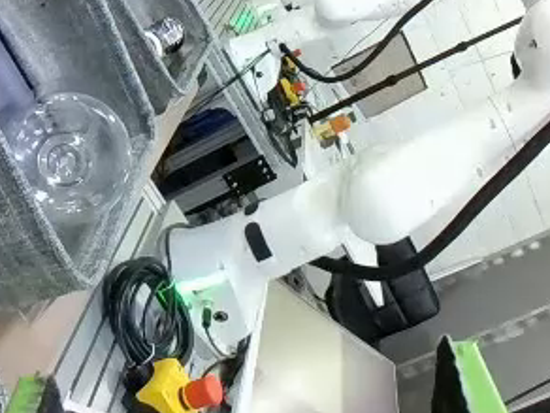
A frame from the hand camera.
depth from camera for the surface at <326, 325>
1.333 meters.
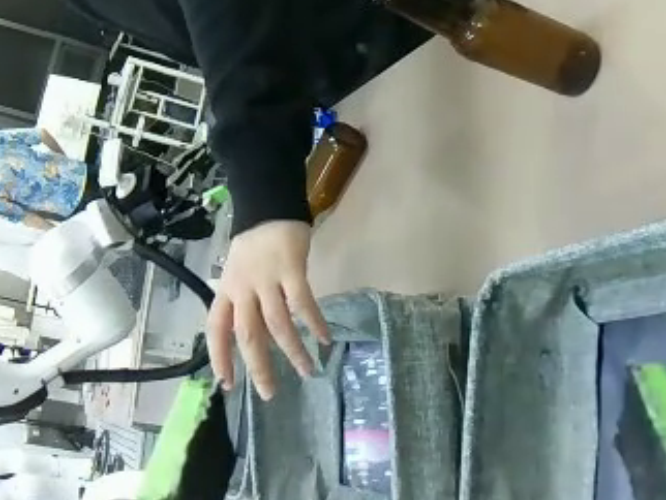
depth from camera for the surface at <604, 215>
0.520 meters.
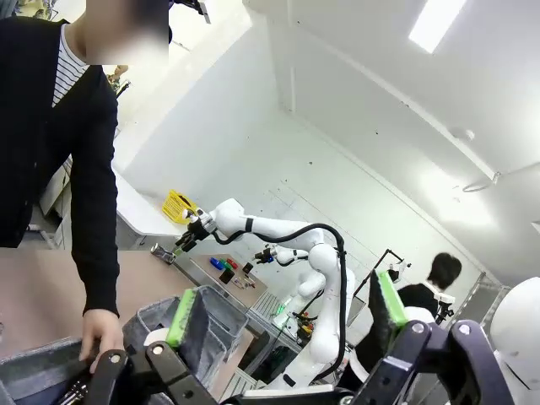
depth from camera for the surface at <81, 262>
0.487 meters.
